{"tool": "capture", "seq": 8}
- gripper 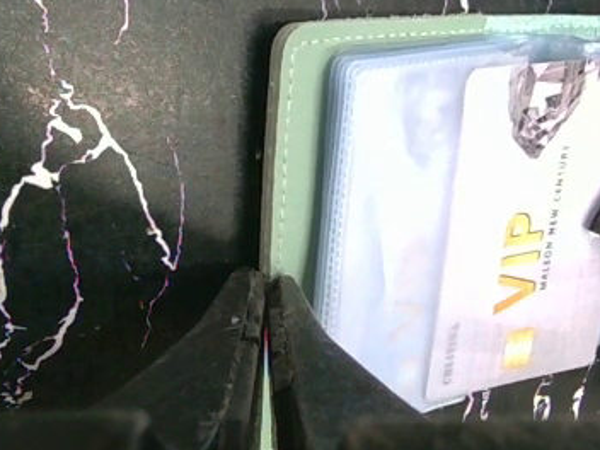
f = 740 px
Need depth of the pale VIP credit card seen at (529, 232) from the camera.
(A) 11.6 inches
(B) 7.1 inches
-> (B) 7.1 inches
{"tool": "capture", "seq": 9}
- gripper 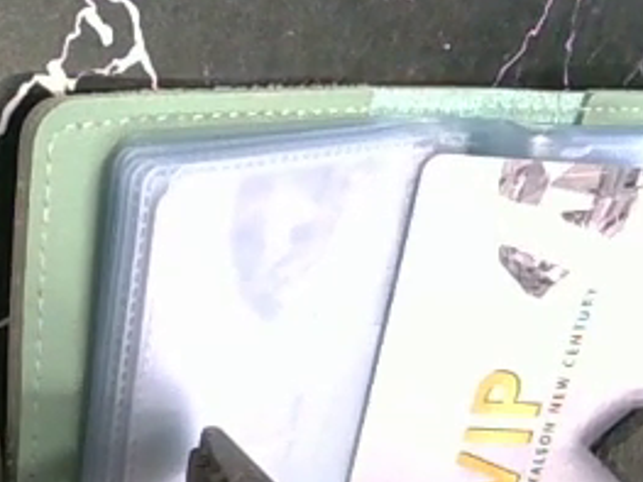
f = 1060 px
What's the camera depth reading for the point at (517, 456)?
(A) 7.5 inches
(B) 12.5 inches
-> (A) 7.5 inches
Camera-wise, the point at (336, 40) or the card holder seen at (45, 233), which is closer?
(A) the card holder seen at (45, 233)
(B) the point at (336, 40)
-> (A) the card holder seen at (45, 233)
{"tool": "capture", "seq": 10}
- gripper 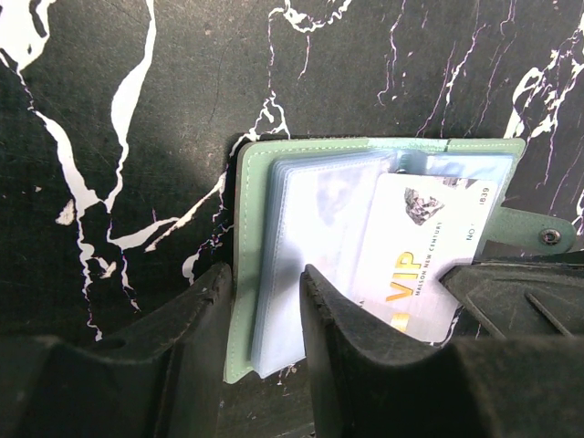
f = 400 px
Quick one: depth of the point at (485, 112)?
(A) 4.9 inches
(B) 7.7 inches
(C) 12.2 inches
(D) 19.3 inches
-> (B) 7.7 inches
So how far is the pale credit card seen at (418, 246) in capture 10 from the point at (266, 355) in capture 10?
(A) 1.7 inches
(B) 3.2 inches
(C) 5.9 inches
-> (B) 3.2 inches
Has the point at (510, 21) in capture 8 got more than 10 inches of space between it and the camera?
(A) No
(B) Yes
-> (A) No
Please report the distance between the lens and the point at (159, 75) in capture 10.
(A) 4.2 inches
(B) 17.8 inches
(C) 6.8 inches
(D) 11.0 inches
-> (A) 4.2 inches
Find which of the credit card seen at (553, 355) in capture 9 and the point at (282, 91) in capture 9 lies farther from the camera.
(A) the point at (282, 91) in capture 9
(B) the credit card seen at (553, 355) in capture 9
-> (B) the credit card seen at (553, 355) in capture 9
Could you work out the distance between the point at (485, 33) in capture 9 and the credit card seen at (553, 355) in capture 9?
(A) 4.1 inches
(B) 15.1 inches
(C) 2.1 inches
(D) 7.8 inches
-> (C) 2.1 inches
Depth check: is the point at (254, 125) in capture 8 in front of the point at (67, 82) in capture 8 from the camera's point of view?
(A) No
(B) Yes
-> (A) No
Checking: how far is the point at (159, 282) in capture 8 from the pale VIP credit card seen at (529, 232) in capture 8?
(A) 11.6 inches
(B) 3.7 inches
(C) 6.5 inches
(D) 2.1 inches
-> (B) 3.7 inches
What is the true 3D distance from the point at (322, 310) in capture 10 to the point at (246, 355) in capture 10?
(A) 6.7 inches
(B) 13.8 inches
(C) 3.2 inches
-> (C) 3.2 inches
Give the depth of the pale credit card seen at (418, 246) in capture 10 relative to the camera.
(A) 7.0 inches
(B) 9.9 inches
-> (A) 7.0 inches
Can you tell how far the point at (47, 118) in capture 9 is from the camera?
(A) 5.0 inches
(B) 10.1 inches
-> (A) 5.0 inches
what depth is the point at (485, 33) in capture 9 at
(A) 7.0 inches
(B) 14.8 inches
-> (A) 7.0 inches
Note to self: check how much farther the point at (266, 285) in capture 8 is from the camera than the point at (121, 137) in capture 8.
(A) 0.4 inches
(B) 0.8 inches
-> (B) 0.8 inches
